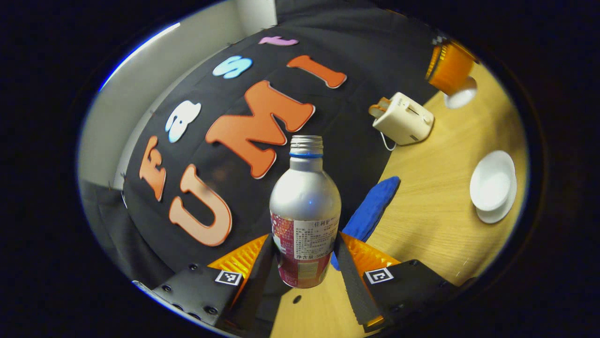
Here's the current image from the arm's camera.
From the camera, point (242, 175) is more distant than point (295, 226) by 38.5 centimeters.
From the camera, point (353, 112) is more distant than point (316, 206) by 41.2 centimeters.
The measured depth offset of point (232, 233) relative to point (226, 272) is 38.0 centimeters.
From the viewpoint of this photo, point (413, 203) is 28.5 centimeters away.
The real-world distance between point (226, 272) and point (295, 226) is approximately 6.2 centimeters.
